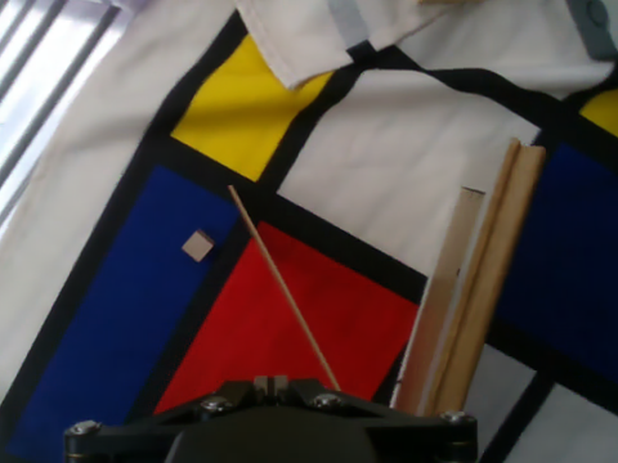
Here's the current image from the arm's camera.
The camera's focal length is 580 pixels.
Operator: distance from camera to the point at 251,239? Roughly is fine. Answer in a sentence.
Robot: The camera sees the point at 251,239 at a depth of 0.51 m.
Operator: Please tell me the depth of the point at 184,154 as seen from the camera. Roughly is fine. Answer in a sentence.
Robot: The camera is separated from the point at 184,154 by 0.49 m.
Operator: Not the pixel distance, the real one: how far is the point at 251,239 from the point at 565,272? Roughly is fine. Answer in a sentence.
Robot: The real-world distance between the point at 251,239 and the point at 565,272 is approximately 0.28 m.
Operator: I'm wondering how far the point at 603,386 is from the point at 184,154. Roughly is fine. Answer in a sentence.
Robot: Measured in 3D, the distance from the point at 184,154 to the point at 603,386 is 0.43 m.
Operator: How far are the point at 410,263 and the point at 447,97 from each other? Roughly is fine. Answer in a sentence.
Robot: The estimated distance from the point at 447,97 to the point at 410,263 is 0.14 m.
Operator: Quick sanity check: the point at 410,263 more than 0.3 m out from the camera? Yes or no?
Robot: Yes
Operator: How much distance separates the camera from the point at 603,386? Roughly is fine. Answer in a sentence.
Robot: The camera sees the point at 603,386 at a depth of 0.54 m.
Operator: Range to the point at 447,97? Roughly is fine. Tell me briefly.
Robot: The depth at the point at 447,97 is 0.49 m.
